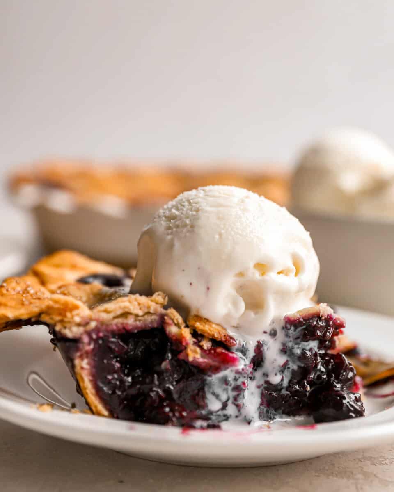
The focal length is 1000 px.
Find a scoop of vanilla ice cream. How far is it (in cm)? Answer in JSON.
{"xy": [227, 258], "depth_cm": 36.8}
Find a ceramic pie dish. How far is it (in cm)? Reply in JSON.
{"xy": [117, 200], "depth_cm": 62.5}
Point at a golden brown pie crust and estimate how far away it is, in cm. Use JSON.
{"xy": [143, 182], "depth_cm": 71.3}
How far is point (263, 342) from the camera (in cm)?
36.9
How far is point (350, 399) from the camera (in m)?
0.370
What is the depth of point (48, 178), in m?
0.678
